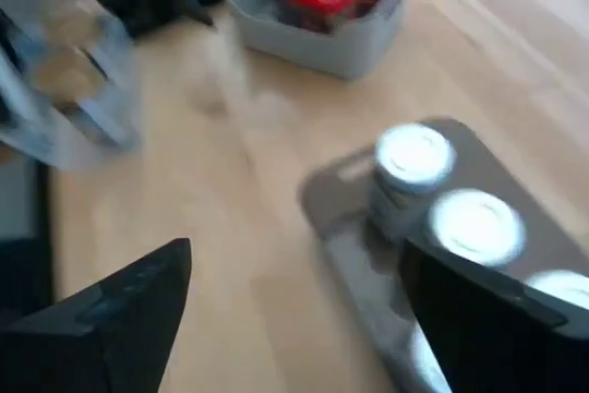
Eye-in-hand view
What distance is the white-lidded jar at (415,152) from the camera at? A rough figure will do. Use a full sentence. The white-lidded jar at (415,152) is at a depth of 23 centimeters.
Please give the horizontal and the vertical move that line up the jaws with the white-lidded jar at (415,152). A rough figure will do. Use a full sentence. To face the white-lidded jar at (415,152) head-on, the hand should translate 9 centimeters to the right and 0 centimeters up.
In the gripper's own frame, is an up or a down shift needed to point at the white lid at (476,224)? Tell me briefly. Move down.
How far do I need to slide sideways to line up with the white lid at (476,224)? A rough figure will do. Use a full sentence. The arm's lateral step to align the jaws with the white lid at (476,224) is 11 centimeters to the right.
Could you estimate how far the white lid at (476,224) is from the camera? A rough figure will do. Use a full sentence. Measured from the camera, the white lid at (476,224) is 20 centimeters away.
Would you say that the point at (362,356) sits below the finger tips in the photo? Yes.
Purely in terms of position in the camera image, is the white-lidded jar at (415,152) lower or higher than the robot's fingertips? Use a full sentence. In the camera image, the white-lidded jar at (415,152) appears higher than the robot's fingertips.
